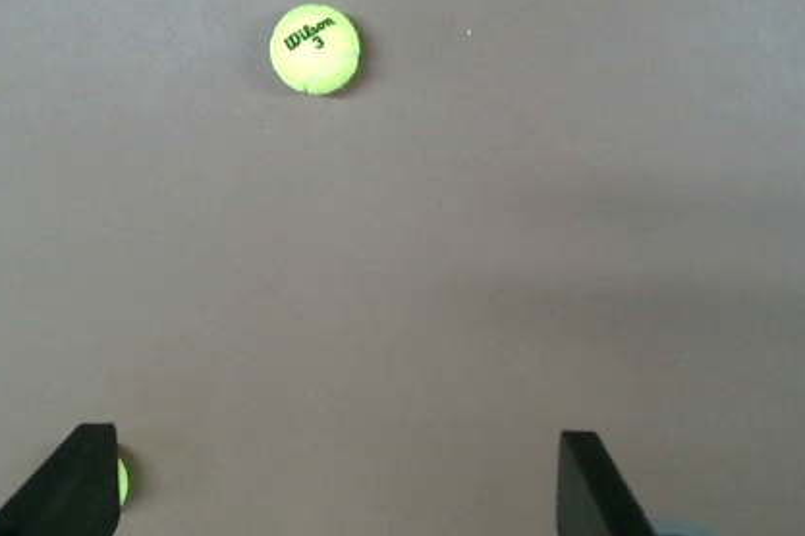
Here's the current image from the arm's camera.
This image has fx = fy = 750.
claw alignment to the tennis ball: Left 2 inches, up 5 inches.
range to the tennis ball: 22 inches.
